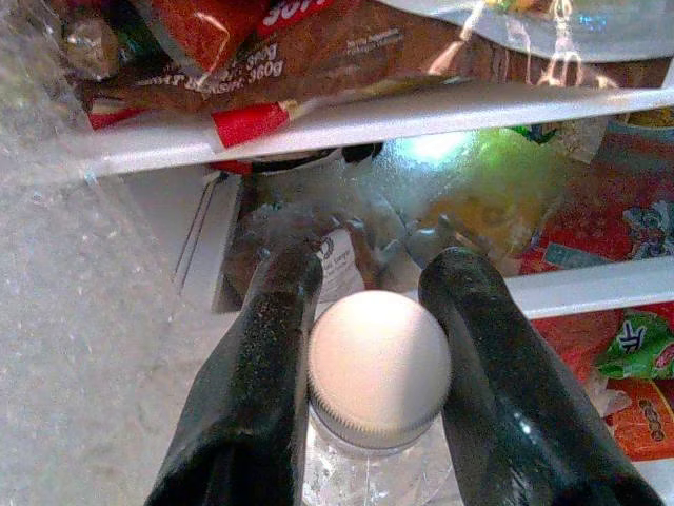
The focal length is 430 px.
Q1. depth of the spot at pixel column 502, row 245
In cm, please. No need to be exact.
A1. Close to 47 cm.

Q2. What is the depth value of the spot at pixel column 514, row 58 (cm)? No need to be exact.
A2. It's about 16 cm away.

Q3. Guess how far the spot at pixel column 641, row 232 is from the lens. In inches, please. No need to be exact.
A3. 17 in or so.

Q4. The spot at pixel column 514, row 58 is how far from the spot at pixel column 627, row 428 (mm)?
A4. Close to 421 mm.

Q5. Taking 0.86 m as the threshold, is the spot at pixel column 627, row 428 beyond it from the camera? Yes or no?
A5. No.

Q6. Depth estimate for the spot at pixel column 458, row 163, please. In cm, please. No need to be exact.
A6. I'd estimate 54 cm.

